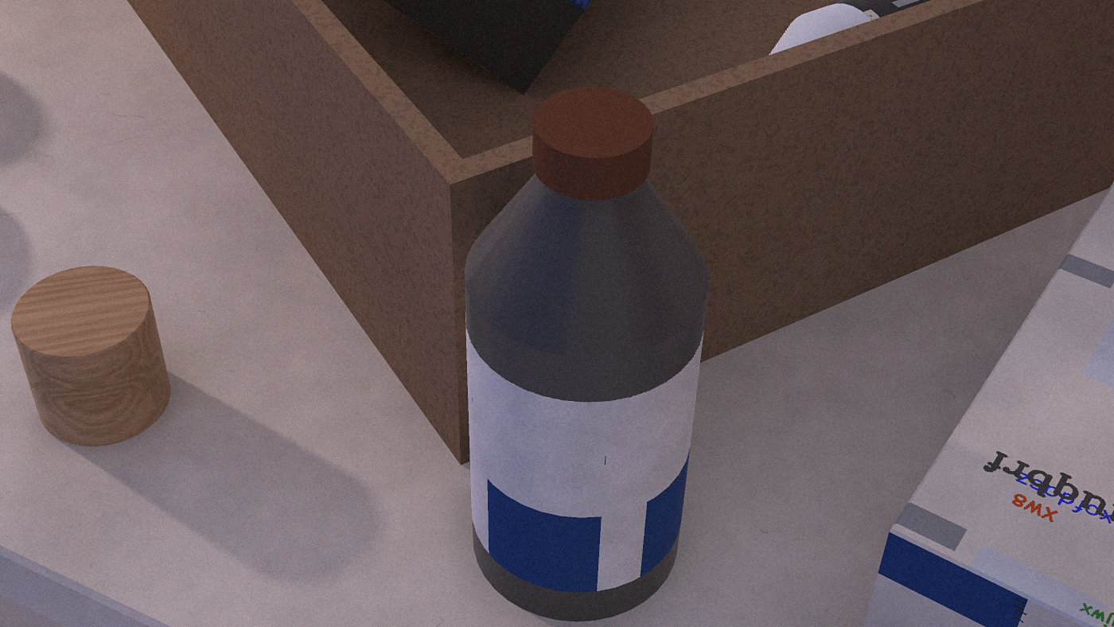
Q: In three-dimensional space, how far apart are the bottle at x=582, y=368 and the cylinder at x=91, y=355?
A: 18.2 centimeters.
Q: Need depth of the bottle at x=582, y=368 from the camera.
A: 38.5 centimeters.
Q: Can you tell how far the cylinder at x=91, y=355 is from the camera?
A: 48.0 centimeters.
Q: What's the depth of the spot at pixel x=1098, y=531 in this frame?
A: 39.5 centimeters.
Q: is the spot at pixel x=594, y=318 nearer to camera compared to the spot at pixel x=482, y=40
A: Yep.
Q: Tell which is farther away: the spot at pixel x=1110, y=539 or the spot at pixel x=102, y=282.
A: The spot at pixel x=102, y=282.
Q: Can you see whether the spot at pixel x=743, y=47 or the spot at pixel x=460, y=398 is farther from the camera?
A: The spot at pixel x=743, y=47.
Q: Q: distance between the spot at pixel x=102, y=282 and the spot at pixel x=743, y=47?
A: 32.1 centimeters.
